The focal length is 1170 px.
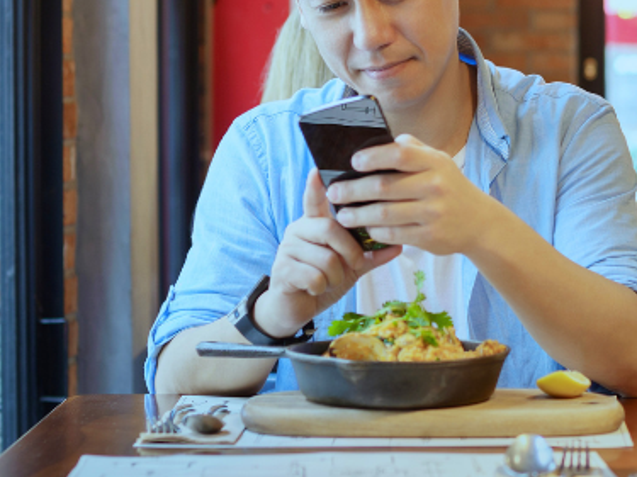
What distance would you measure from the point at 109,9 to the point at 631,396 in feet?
5.12

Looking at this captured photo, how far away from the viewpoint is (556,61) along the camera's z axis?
193 inches

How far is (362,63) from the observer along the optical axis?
4.65 ft

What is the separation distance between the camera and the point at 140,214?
8.52 feet

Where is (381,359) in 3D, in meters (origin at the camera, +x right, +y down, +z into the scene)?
(0.06, 0.11, 1.11)

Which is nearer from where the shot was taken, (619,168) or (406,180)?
(406,180)

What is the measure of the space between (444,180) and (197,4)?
2.64 m

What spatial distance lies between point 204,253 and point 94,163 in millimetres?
1100

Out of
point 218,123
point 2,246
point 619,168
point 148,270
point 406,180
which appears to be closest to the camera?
point 406,180

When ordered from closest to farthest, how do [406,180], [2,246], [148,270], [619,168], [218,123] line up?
1. [406,180]
2. [619,168]
3. [2,246]
4. [148,270]
5. [218,123]

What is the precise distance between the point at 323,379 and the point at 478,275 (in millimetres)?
449

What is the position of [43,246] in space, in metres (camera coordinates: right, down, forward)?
(-0.56, 0.02, 2.39)

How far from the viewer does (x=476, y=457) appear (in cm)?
100

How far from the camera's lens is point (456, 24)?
1.50 metres

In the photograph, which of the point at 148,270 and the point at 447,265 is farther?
the point at 148,270

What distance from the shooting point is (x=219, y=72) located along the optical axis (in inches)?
147

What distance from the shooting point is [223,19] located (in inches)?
147

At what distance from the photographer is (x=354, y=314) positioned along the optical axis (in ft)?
4.04

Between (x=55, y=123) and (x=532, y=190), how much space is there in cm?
119

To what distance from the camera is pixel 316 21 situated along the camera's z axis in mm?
1415

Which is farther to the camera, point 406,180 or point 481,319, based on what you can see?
point 481,319

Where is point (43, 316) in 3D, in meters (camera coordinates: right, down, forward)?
(-0.56, 0.16, 2.40)

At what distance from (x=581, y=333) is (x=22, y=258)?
1.35 metres
